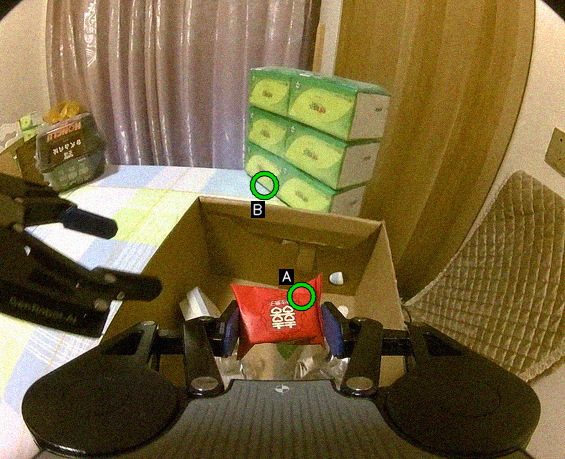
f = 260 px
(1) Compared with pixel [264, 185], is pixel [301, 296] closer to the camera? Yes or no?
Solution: Yes
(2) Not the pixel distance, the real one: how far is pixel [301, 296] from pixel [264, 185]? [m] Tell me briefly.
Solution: Around 0.438 m, point to point.
